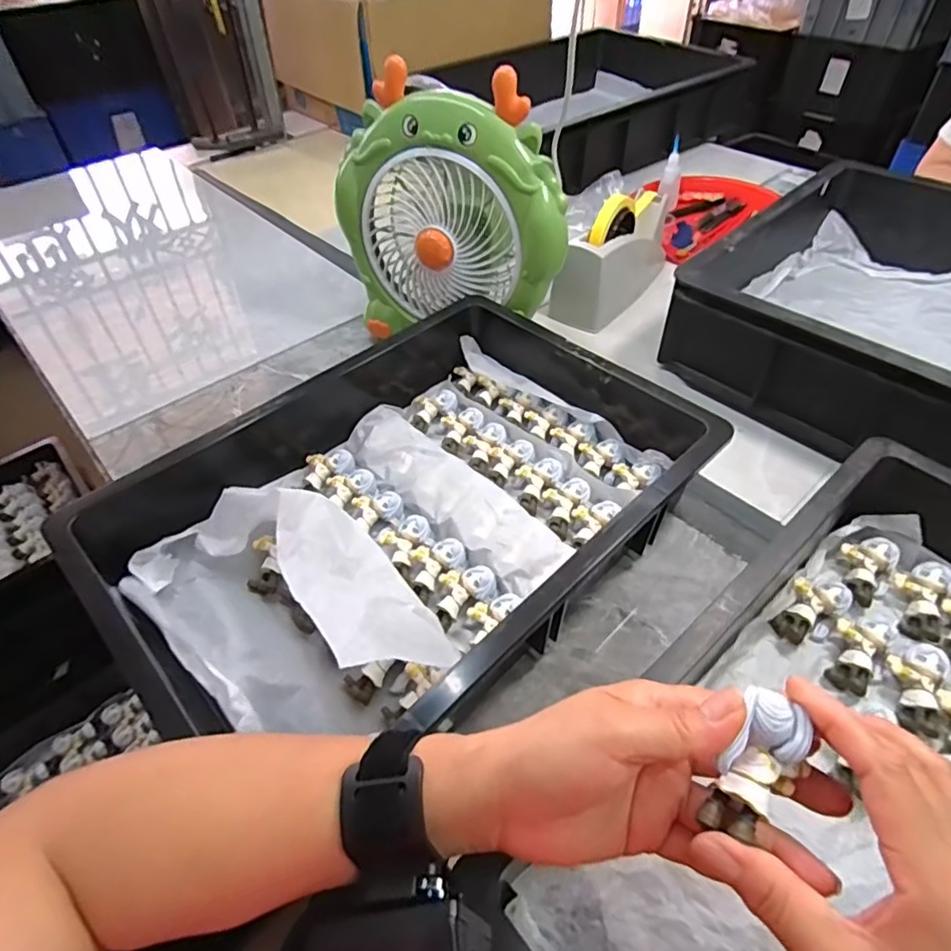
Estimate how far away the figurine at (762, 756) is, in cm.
24.0
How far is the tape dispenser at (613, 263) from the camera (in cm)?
72.9
